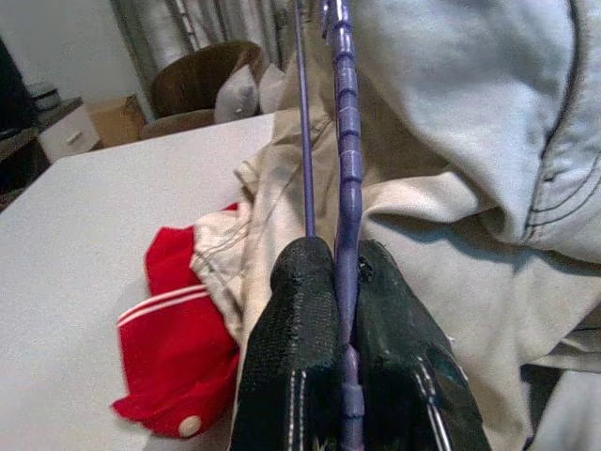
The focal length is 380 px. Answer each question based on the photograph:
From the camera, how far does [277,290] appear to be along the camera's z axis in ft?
0.24

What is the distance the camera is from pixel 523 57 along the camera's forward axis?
0.13 m

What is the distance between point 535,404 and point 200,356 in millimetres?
188

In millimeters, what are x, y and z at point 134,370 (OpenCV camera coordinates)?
(-100, 85, 226)

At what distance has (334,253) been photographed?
82 mm

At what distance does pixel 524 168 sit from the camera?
0.444 ft

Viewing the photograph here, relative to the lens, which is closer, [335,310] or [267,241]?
[335,310]

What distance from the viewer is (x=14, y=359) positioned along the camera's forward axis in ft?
0.97

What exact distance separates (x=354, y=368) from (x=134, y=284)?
33.2 centimetres

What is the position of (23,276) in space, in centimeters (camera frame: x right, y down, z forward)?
(-29.2, 5.3, 39.7)

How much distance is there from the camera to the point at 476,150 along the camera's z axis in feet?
0.43

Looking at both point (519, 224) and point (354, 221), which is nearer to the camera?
point (354, 221)

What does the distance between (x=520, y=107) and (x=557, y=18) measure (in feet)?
0.09

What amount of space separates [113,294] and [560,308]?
0.34 meters

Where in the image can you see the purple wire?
[346,189]

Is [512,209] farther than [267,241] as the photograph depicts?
No

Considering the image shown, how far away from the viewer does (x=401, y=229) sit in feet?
0.47

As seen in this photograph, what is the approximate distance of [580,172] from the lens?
0.14 m
